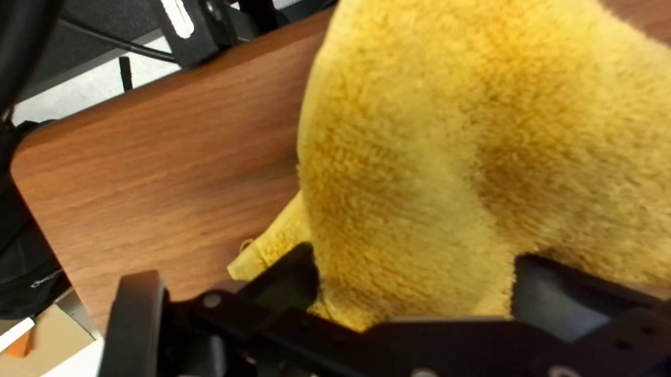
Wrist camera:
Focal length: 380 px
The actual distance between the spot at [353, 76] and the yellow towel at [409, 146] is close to 29 millimeters.
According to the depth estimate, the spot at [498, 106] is 121 millimeters from the camera.
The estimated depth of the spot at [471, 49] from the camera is 120 millimeters.
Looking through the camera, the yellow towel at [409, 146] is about 125 millimeters away.
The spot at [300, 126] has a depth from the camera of 132 millimeters.
